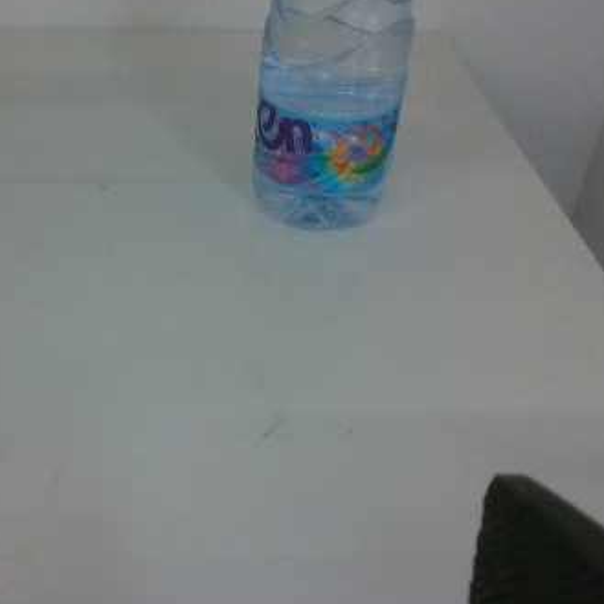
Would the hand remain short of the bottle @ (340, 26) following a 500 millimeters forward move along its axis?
No.
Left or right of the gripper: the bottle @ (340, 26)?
For the bottle @ (340, 26), it's right.
